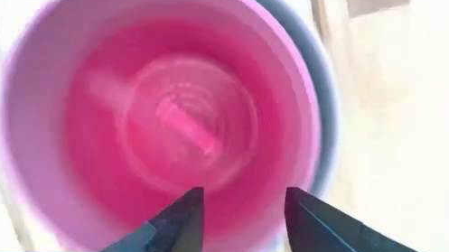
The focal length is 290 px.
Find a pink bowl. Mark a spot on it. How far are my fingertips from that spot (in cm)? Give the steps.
Where the fingertips would meet: pixel (242, 204), depth ≈ 11.0 cm
Pink bowl: pixel (160, 104), depth ≈ 20.0 cm
Forward = object depth - fingertip depth = 20.0 - 11.0 = 9.0 cm
Right of the fingertips ≈ -4.8 cm
Down from the fingertips ≈ -5.2 cm
Total distance = √(forward² + right² + down²) = √(9.0² + (-4.8)² + (-5.2)²) = 11.4 cm
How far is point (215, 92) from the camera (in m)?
0.195
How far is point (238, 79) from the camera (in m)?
0.188
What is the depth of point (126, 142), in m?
0.203
